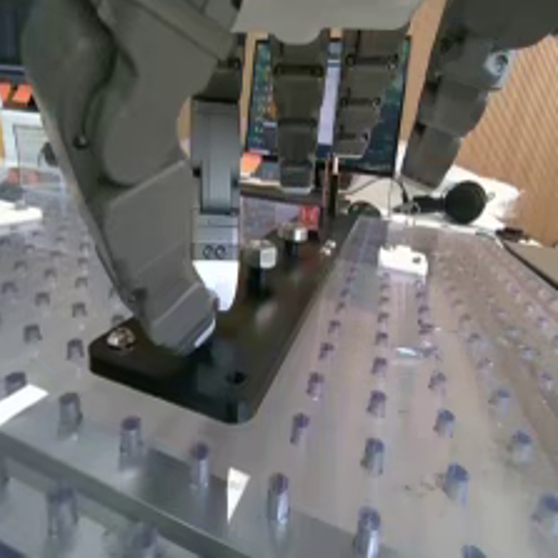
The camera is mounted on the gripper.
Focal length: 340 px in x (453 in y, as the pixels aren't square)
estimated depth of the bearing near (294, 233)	26 centimetres
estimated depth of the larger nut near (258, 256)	20 centimetres
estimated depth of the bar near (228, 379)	12 centimetres
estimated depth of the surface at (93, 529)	8 centimetres
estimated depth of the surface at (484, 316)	22 centimetres
